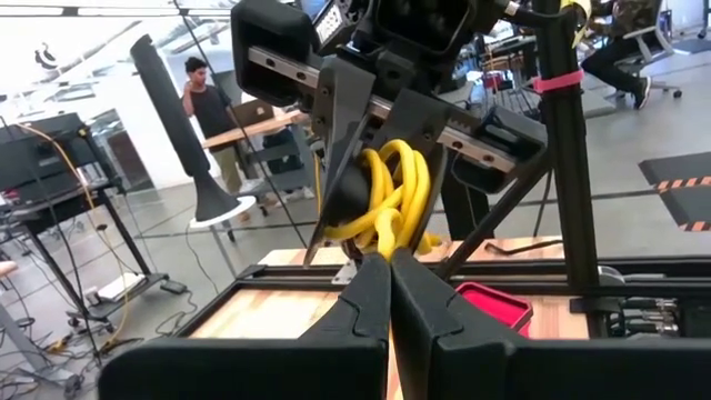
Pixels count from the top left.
[request] Where along the depth axis is the point at (28, 217), counting from the camera? Give it in meters.
[reply] 2.2 m
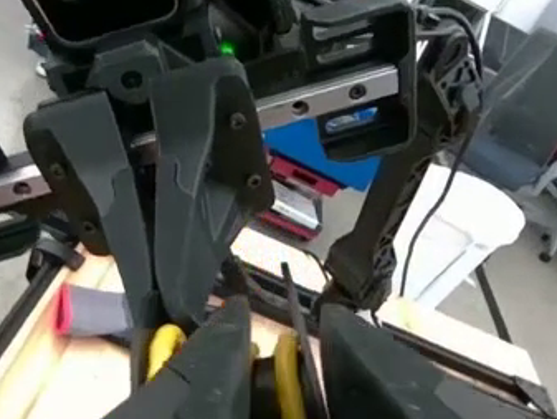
[request] Where along the depth axis is the point at (321, 103), counting from the camera? Give it in meters.
[reply] 0.2 m
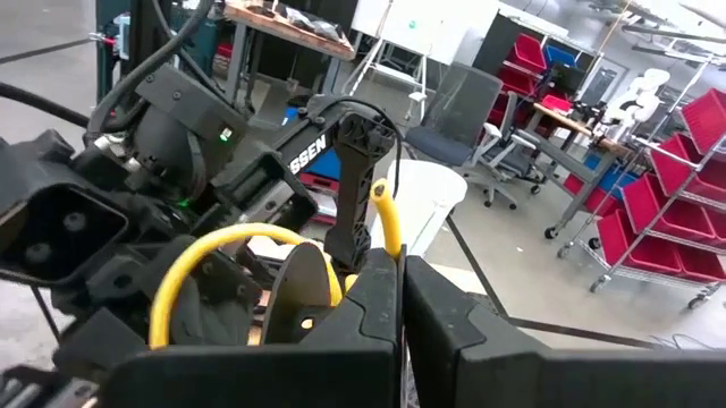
[request] Where along the depth axis is the point at (559, 85), counting from the camera? Give it in meters.
[reply] 4.3 m
